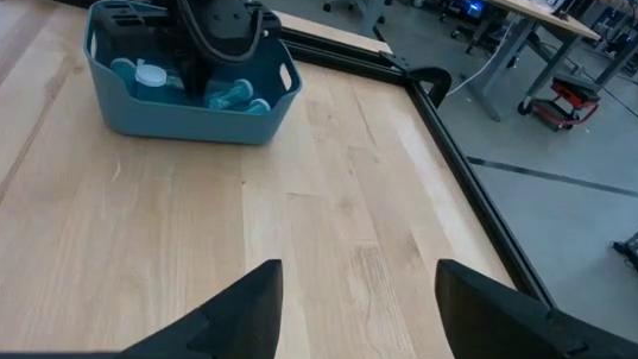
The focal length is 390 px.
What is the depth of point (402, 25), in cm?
374.7
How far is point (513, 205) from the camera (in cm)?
222.4
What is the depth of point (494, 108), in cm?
307.7
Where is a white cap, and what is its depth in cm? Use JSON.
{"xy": [149, 75], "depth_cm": 36.4}
